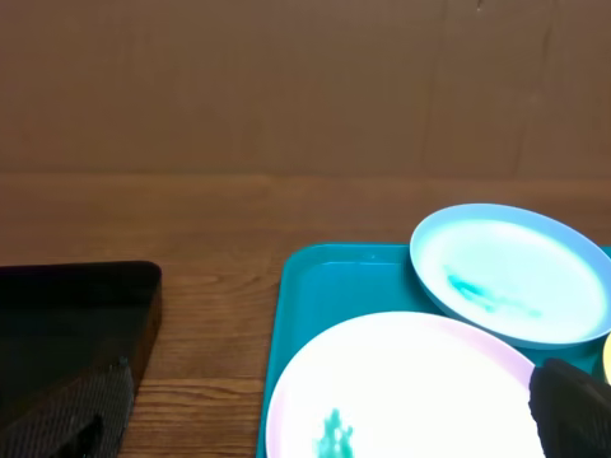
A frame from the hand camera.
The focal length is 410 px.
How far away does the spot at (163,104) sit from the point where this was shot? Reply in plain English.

Maybe 58.5 cm.

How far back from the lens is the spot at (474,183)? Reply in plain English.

Estimated at 58.3 cm.

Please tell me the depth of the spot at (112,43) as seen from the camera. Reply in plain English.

The depth is 54.8 cm.

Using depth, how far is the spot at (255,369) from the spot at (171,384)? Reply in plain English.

About 5.9 cm.

